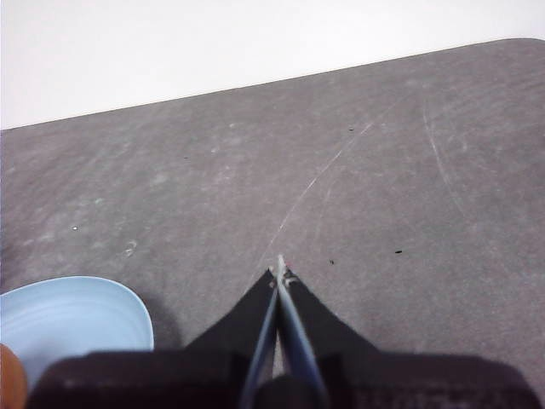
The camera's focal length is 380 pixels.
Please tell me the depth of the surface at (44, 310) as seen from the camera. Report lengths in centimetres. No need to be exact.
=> around 30 centimetres
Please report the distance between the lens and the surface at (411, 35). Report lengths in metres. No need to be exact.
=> around 0.71 metres
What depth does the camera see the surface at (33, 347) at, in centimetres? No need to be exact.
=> around 28 centimetres
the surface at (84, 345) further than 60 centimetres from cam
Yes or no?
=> no
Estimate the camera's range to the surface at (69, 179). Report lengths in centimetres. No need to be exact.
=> around 52 centimetres
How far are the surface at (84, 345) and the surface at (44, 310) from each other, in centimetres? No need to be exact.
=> around 5 centimetres
